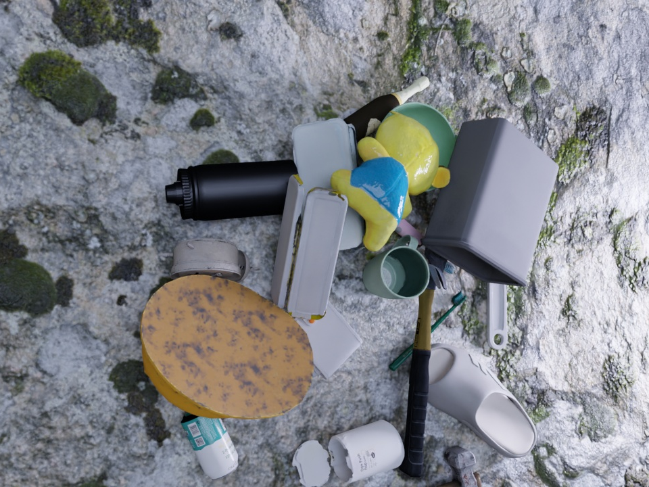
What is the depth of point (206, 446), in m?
0.890
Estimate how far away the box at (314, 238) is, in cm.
92.6
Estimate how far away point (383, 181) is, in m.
0.905
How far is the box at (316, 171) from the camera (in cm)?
101.4
